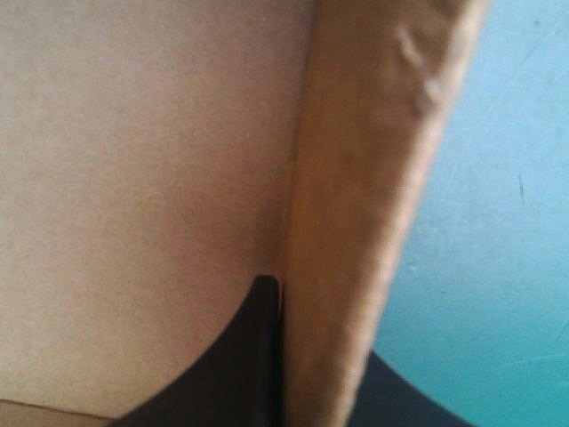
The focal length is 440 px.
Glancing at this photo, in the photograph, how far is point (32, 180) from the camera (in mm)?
145

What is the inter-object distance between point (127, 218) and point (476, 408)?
15.2cm

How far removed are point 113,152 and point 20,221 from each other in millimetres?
40

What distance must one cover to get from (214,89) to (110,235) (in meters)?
0.061

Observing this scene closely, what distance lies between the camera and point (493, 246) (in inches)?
6.21

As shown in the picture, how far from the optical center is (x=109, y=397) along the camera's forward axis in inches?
6.51

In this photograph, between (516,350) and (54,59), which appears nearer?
(54,59)

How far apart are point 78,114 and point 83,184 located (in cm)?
2.3

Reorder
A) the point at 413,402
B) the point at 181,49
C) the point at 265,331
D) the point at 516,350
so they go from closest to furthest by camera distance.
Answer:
the point at 413,402 < the point at 265,331 < the point at 181,49 < the point at 516,350

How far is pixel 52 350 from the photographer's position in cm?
16.0

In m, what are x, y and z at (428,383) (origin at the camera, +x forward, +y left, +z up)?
(0.171, -0.056, -0.074)

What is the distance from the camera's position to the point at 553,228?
0.156m

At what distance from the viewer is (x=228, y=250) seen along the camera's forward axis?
152 mm

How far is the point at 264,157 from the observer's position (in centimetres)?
14.4

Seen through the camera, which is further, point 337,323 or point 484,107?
point 484,107

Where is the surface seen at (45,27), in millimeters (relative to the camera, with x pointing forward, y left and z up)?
(133, 72, 50)

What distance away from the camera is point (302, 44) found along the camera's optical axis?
13.6 cm
